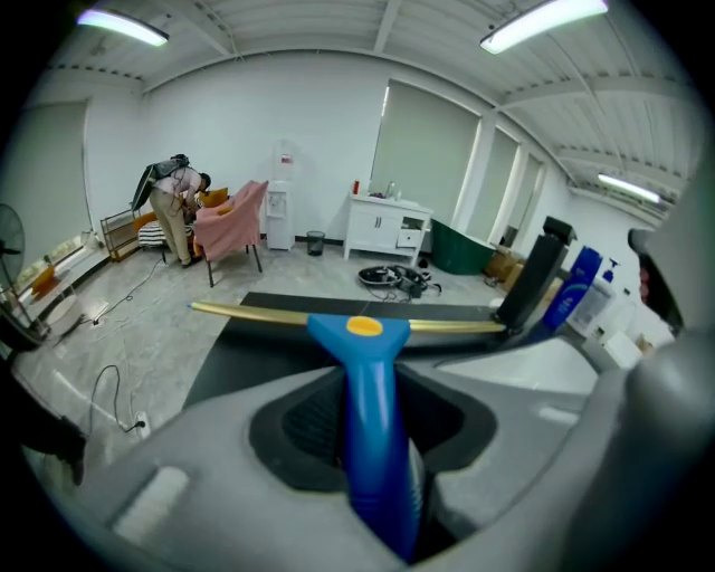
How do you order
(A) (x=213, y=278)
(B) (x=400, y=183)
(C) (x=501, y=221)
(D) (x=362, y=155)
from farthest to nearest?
(C) (x=501, y=221)
(B) (x=400, y=183)
(D) (x=362, y=155)
(A) (x=213, y=278)

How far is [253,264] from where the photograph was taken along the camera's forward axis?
1.645 m

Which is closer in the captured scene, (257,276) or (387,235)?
(257,276)

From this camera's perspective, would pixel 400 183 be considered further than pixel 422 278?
Yes

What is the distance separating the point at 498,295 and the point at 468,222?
136.7 centimetres

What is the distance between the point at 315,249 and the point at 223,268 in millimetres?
1067

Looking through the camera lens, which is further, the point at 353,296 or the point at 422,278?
the point at 422,278

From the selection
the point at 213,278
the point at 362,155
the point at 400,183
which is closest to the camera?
the point at 213,278

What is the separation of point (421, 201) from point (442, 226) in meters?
0.653

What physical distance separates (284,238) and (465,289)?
2.368 meters

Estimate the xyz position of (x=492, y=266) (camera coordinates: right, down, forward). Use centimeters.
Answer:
(206.6, -29.3, 239.0)

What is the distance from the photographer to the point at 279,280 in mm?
1489

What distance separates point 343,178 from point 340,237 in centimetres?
82.9

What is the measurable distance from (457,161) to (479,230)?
4.285 ft

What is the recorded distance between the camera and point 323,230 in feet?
7.655

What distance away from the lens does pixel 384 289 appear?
5.456ft

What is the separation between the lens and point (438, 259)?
2313 millimetres

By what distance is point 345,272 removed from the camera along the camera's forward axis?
72.25 inches

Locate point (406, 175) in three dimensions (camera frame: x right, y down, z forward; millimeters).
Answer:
(570, -1549, 2135)

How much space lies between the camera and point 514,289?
0.215m

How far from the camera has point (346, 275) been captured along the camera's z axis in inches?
70.04

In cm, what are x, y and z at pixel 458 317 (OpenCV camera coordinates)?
(13.9, 5.1, 23.2)

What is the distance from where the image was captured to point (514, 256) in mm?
2127
